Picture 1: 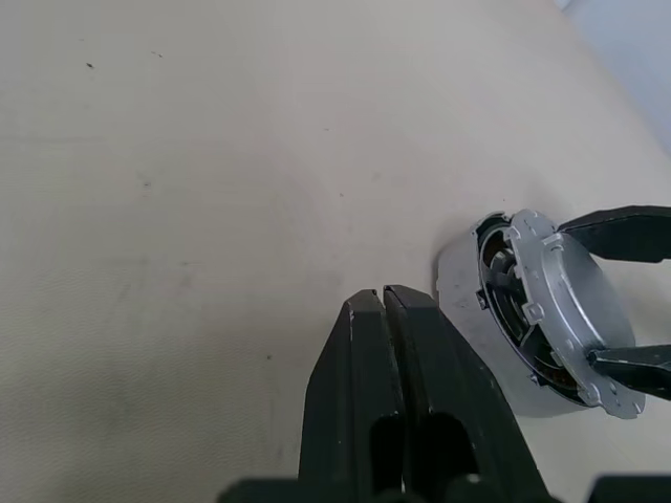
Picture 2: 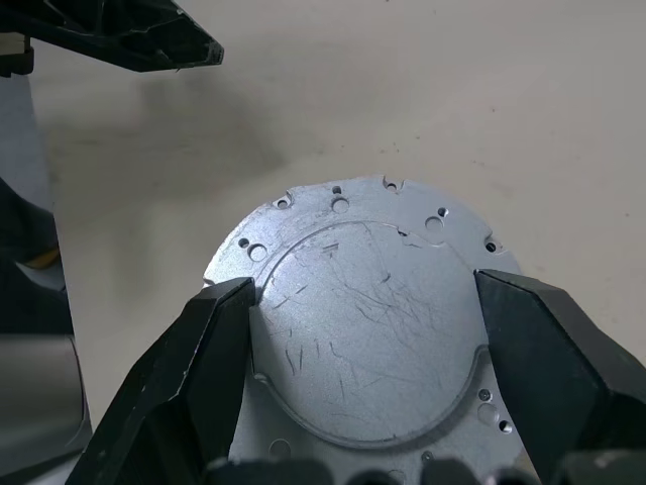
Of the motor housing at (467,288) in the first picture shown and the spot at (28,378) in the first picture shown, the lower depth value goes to the spot at (28,378) in the first picture shown.
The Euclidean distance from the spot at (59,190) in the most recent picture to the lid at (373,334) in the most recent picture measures 175 mm.
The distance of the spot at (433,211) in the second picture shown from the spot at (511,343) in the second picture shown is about 38 mm.
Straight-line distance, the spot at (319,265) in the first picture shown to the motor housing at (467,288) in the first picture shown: 61 mm.
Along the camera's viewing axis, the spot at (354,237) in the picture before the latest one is 162 mm out.
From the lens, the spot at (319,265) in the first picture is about 145 mm away.
